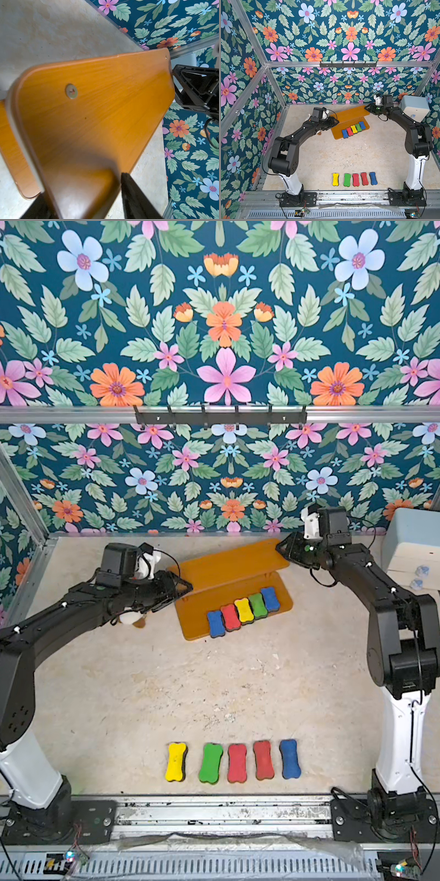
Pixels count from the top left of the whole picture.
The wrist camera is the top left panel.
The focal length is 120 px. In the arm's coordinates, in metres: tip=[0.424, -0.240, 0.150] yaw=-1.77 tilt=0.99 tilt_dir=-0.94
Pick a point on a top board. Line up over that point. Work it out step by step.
Top board: at (95, 113)
Where the gripper would land: (93, 179)
Error right in the picture ≈ -0.013 m
Error up in the picture ≈ 0.045 m
Picture right, in the arm's axes = (cos(yaw), sin(yaw)) = (cos(-1.77), sin(-1.77)) = (-0.198, -0.980)
Picture up, in the arm's axes = (-sin(yaw), cos(yaw)) = (0.980, -0.198)
Move = error right × picture right + error up × picture up = -0.013 × (-0.198, -0.980) + 0.045 × (0.980, -0.198) = (0.047, 0.004) m
Target = tip + move = (0.424, -0.240) + (0.047, 0.004) = (0.471, -0.236) m
Distance to move = √(0.047² + 0.004²) = 0.047 m
Already lined up (within 0.02 m)? 0.047 ≥ 0.02, so no
